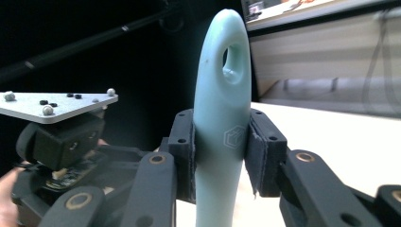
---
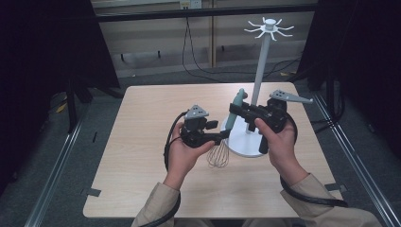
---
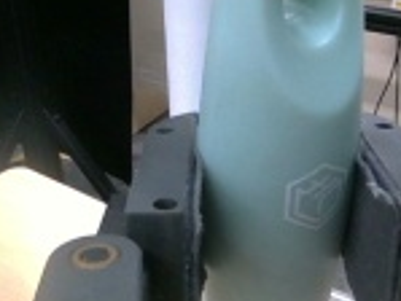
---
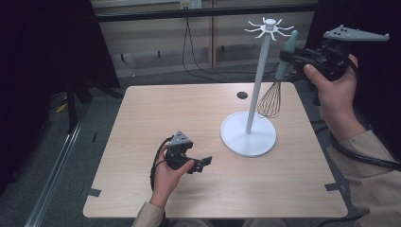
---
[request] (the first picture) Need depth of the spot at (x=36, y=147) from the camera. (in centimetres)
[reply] approximately 14.5 cm
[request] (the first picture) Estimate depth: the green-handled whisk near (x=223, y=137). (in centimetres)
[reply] approximately 8.8 cm
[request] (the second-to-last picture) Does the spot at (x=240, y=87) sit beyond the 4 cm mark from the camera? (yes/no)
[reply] yes
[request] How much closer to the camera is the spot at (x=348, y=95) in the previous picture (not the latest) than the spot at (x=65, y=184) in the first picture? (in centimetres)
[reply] 6.2 cm
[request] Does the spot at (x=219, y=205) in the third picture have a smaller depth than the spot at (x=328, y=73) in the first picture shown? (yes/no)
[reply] yes
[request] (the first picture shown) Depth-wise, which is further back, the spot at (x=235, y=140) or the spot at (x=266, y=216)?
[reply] the spot at (x=266, y=216)
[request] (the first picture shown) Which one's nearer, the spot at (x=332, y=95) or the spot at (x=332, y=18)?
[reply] the spot at (x=332, y=18)
